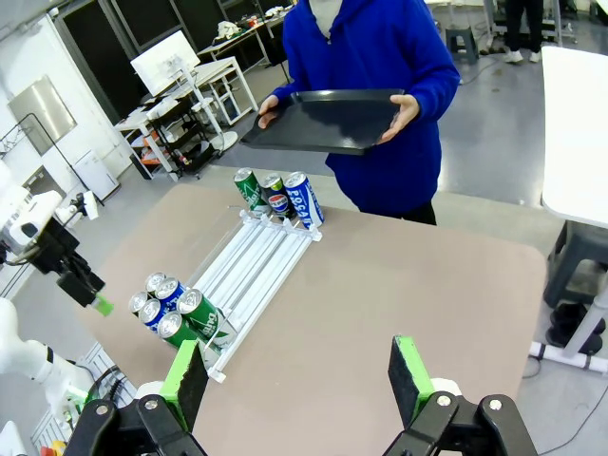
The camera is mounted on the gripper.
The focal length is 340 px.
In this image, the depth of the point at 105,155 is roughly 395.5 centimeters.
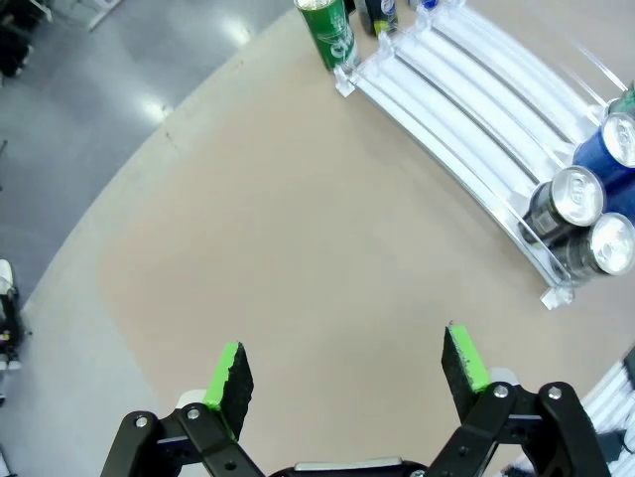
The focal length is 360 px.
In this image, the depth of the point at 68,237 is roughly 179.7 centimeters.
